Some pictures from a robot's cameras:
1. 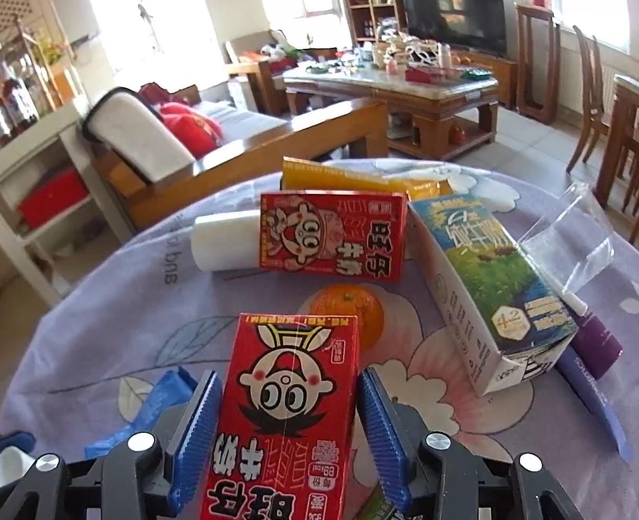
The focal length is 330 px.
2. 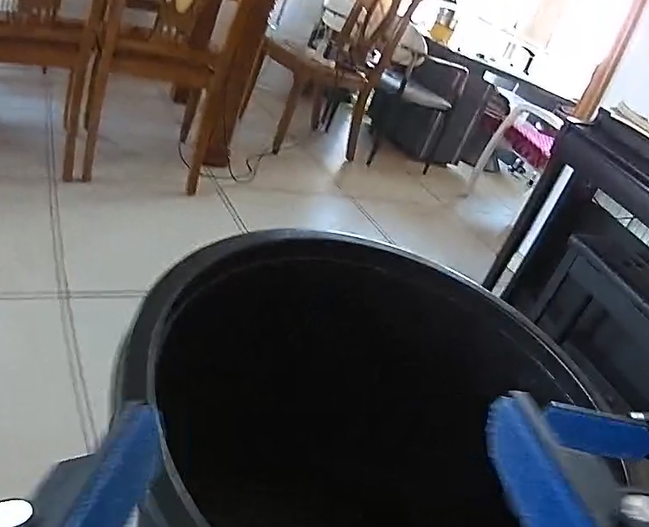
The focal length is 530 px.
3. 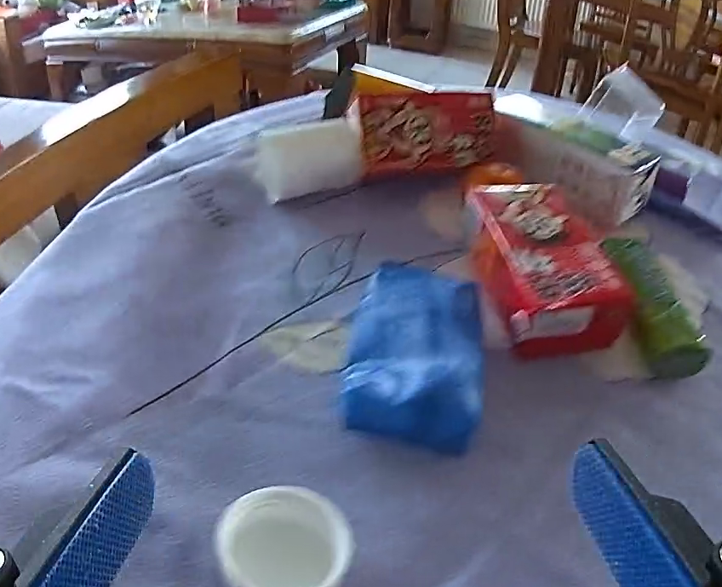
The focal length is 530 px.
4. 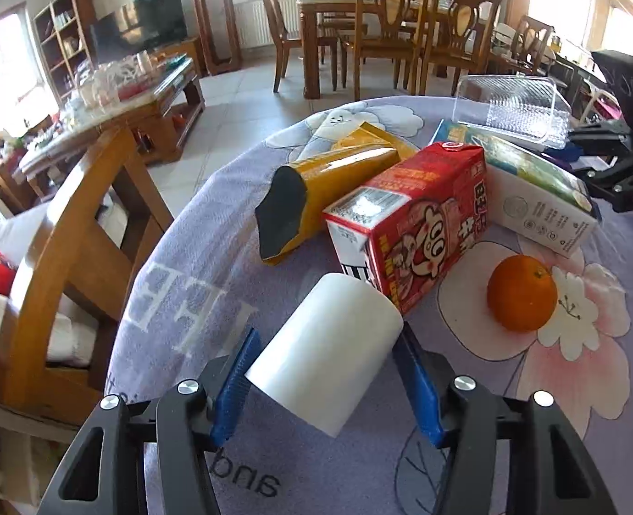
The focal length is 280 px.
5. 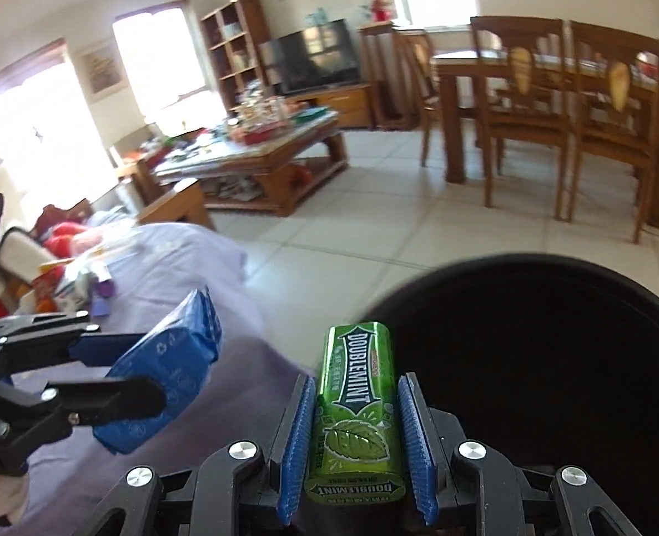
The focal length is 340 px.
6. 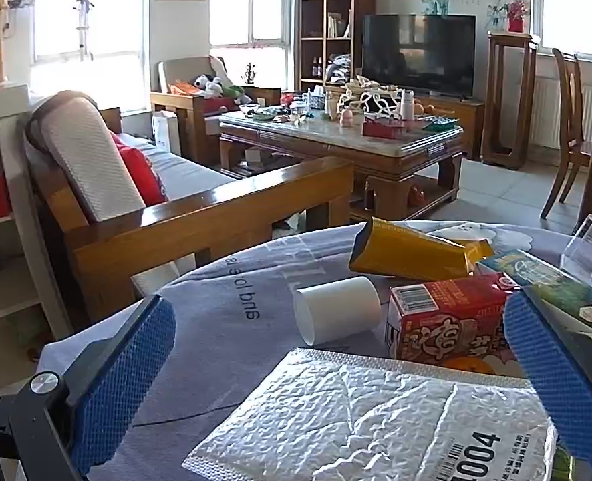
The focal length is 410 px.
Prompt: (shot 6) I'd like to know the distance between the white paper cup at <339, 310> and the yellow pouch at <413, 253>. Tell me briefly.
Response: I'd say 10 centimetres.

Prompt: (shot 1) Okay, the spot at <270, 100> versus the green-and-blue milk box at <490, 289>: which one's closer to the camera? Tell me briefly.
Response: Going with the green-and-blue milk box at <490, 289>.

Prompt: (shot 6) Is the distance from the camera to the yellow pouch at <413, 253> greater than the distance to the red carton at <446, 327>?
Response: Yes.

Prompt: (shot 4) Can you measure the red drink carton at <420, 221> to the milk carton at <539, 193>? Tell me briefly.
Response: It comes to 9 centimetres.

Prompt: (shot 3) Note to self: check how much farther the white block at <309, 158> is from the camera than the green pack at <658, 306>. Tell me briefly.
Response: I'd say 7 centimetres.

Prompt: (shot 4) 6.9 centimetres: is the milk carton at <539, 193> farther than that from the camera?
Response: Yes.

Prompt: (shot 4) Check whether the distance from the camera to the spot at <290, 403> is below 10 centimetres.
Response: Yes.

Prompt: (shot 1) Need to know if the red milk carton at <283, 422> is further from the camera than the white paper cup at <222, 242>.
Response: No.

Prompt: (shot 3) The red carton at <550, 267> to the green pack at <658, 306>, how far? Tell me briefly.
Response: Approximately 6 centimetres.

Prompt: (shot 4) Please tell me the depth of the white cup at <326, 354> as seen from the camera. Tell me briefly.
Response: The white cup at <326, 354> sits about 9 centimetres away.

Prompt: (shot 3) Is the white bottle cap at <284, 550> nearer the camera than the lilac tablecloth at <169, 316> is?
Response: Yes.

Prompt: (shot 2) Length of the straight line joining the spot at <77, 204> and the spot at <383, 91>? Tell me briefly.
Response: 170 centimetres

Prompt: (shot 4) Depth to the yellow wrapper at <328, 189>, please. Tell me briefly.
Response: Maybe 12 centimetres.

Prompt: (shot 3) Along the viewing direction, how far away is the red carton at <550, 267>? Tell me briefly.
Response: The depth is 21 centimetres.

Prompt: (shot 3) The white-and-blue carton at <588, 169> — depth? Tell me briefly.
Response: About 27 centimetres.

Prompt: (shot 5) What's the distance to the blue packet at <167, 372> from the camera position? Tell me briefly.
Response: Roughly 13 centimetres from the viewpoint.

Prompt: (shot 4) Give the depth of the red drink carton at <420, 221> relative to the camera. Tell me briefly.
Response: 11 centimetres or so.

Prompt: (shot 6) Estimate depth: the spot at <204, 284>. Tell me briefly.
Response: The depth is 34 centimetres.

